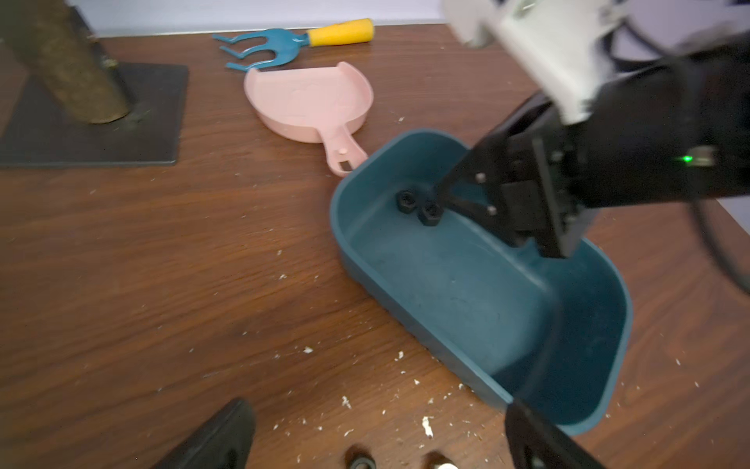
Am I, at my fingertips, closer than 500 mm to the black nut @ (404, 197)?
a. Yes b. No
a. Yes

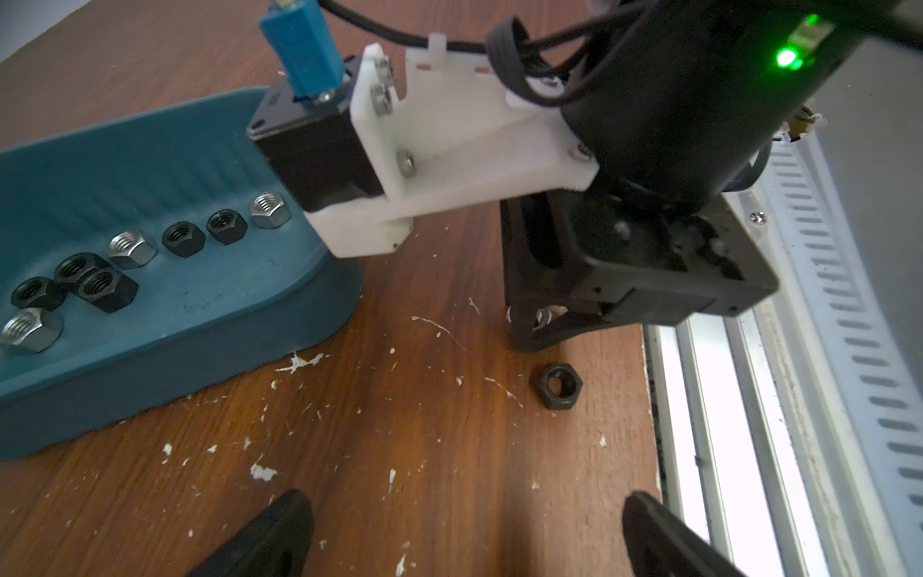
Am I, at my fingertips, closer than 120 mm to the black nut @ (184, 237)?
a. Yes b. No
b. No

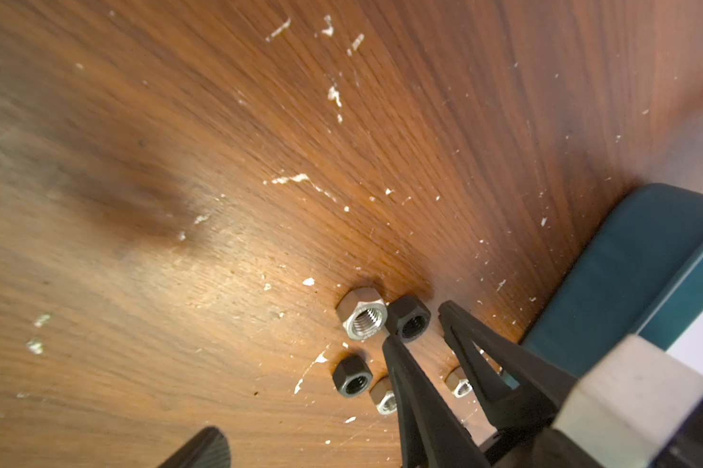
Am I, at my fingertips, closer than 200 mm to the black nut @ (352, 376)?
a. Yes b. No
a. Yes

